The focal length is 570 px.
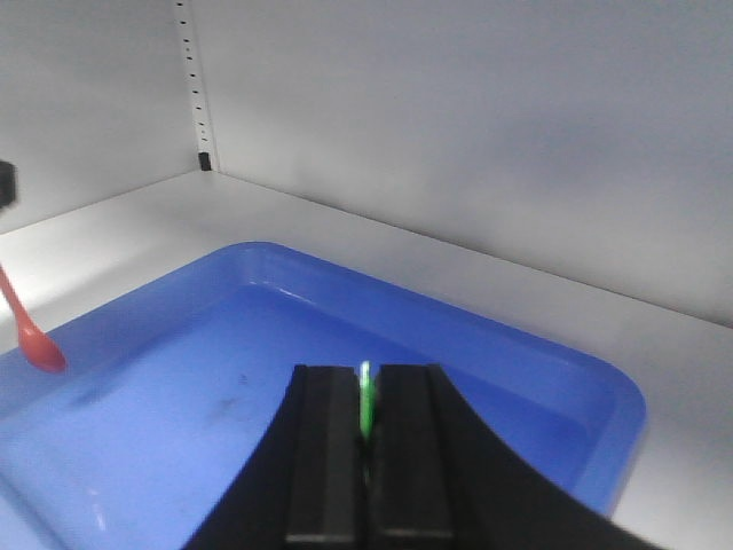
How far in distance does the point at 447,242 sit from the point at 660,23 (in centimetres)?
24.4

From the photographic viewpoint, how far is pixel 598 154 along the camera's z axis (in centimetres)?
41.9

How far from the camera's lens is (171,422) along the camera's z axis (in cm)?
32.7

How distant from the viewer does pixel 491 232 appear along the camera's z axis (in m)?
0.504

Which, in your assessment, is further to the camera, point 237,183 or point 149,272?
point 237,183

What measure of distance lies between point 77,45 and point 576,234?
1.692 feet

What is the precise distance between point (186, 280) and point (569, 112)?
0.311m

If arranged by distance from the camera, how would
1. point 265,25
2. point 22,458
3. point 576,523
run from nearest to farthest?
point 576,523
point 22,458
point 265,25

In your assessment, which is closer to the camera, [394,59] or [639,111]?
[639,111]

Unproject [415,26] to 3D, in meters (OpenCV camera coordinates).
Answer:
(0.042, -0.193, 0.475)

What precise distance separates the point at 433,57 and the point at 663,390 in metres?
0.306

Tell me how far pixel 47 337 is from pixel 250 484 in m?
0.327

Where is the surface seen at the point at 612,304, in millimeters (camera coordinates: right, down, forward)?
(187, 35, 431)

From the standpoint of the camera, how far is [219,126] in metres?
0.691

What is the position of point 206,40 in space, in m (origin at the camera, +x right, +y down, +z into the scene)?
(-0.179, -0.246, 0.643)

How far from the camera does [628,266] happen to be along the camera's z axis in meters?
0.437

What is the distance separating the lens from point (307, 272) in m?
0.435

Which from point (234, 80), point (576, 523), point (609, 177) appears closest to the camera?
point (576, 523)

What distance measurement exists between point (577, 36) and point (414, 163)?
0.179m

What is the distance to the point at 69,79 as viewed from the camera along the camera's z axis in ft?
1.907

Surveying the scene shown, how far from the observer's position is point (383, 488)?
0.086 m

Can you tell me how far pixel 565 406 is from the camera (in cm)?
32.2

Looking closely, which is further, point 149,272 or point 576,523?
point 149,272
